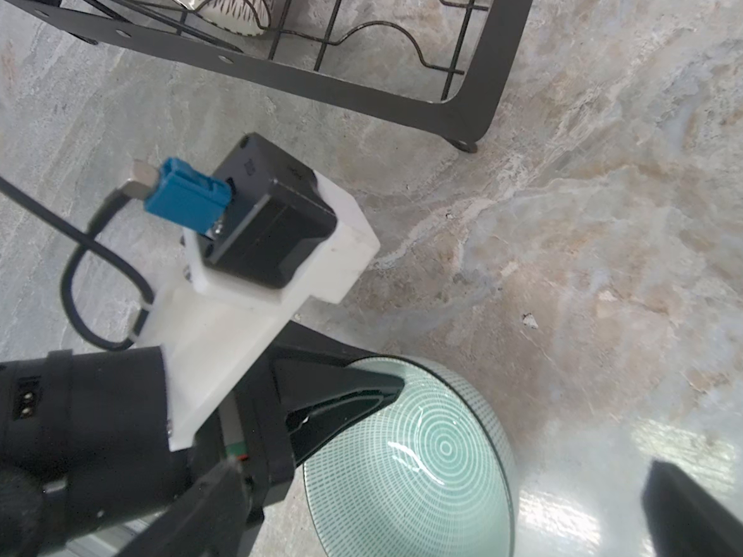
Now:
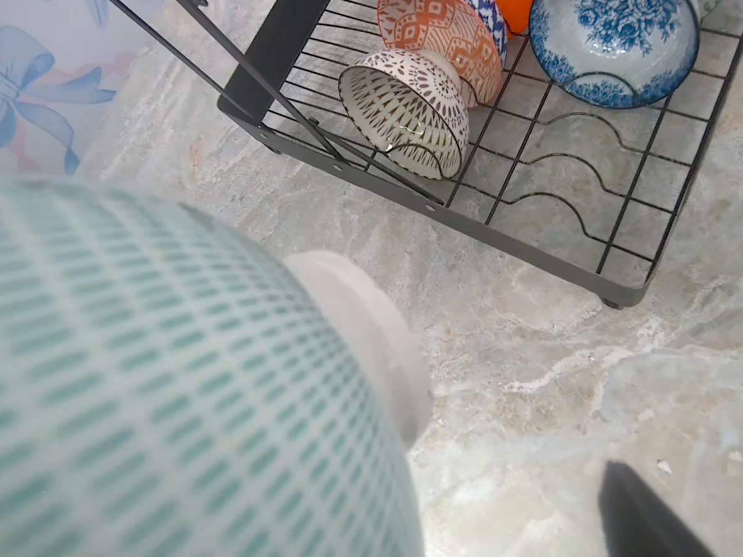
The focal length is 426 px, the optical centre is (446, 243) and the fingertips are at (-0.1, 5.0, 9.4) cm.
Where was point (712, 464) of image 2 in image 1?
[581, 309]
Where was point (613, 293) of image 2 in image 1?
[449, 127]
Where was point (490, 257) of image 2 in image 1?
[334, 120]
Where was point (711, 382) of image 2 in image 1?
[579, 218]
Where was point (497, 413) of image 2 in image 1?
[354, 296]
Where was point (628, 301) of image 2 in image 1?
[469, 133]
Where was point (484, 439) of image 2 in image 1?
[342, 327]
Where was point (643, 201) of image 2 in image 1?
[484, 6]
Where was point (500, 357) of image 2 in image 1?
[352, 235]
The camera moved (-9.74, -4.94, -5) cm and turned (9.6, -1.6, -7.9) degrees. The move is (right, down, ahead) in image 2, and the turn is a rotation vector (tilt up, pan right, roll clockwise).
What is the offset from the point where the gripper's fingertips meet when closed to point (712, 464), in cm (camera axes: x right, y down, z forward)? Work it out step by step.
Same point in image 1: (581, 309)
Lens distortion: small
Corrected for the turn = (581, 309) rotated by (-9.6, 1.6, 7.9) degrees = (585, 406)
Shift in x = 585 - 712 = -127 px
Pixels from centre = 585 - 446 = 139 px
Depth = (focal length * move right - pixels from centre * move ahead) / shift = (426 * (-9.74) - 139 * (-5)) / (-127) = (-4149.24 - (-695)) / (-127) = -3454.24 / (-127) = 27.2 cm
Right of the camera ≈ 17.2 cm
Down from the camera ≈ 13.3 cm
Offset = (right, down, depth) - fingertips = (17.2, 13.3, 27.2) - (-0.1, 5.0, 9.4) = (17.3, 8.3, 17.8) cm
If I closed now, would that point be between the fingertips? no
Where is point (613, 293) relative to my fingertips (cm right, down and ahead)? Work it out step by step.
Same point in image 1: (449, 127)
Lens distortion: small
Corrected for the turn = (449, 127) rotated by (-9.6, 1.6, 7.9) degrees = (471, 203)
Shift in x = 471 - 613 = -142 px
Pixels from centre = 471 - 446 = 25 px
Depth = (focal length * move right - pixels from centre * move ahead) / shift = (426 * (-9.74) - 25 * (-5)) / (-142) = (-4149.24 - (-125)) / (-142) = -4024.24 / (-142) = 28.3 cm
Right of the camera ≈ 11.1 cm
Down from the camera ≈ 3.1 cm
Offset = (right, down, depth) - fingertips = (11.1, 3.1, 28.3) - (-0.1, 5.0, 9.4) = (11.2, -1.9, 18.9) cm
If I closed now, would that point be between the fingertips? no
